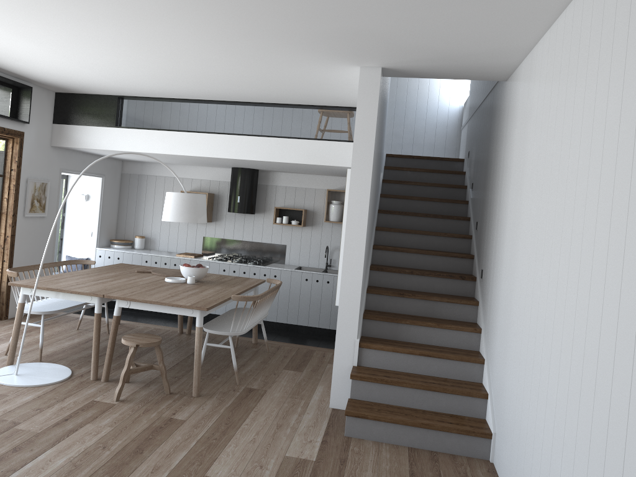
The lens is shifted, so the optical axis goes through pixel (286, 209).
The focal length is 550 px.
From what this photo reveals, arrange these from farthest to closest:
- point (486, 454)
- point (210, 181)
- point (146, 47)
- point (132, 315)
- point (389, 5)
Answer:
1. point (210, 181)
2. point (132, 315)
3. point (146, 47)
4. point (486, 454)
5. point (389, 5)

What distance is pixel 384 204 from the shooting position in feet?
21.0

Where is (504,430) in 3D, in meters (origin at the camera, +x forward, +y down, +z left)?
(3.55, 1.43, -1.41)

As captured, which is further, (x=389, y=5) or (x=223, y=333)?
(x=223, y=333)

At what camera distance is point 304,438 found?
3.92 metres

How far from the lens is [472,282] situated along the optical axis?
16.9 ft

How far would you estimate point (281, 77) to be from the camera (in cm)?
518

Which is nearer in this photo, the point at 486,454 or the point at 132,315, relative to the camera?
the point at 486,454

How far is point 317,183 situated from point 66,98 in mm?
3676

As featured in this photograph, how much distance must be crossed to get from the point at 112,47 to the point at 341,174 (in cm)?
398

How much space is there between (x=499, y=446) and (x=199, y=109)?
4899mm

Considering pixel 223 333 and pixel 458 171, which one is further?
pixel 458 171

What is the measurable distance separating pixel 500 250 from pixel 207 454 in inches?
101

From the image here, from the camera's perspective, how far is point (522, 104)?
3.91 metres

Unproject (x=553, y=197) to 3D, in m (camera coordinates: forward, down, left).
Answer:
(2.90, -0.06, -1.41)

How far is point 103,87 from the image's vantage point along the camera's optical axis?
645 centimetres

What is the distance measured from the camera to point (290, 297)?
779cm

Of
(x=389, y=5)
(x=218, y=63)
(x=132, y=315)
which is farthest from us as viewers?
(x=132, y=315)

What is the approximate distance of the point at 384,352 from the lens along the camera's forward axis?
4.51 m

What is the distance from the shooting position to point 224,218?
8.59 meters

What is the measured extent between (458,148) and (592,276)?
5930mm

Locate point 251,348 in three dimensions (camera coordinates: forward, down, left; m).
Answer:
(6.23, 1.58, 0.39)

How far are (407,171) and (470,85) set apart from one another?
1550mm
